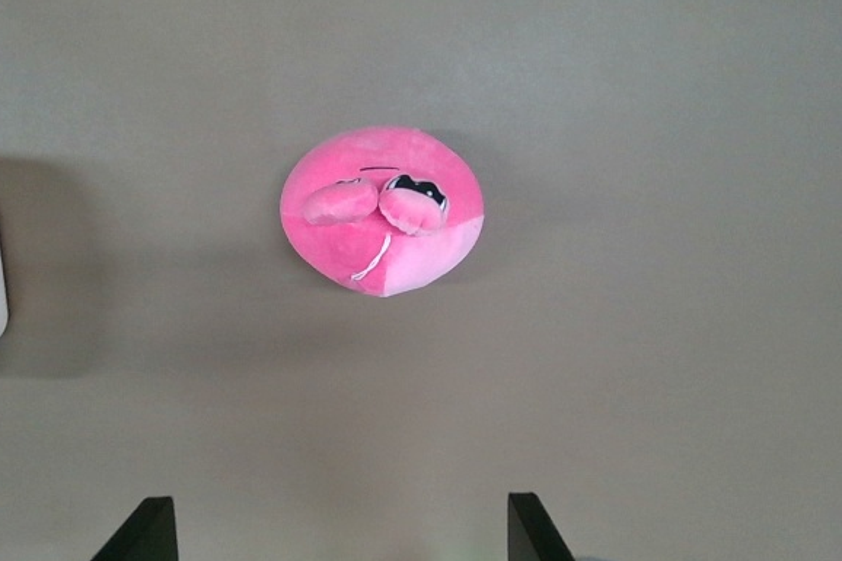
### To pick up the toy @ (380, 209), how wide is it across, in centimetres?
16.3cm.

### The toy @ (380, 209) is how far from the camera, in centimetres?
44.6cm.

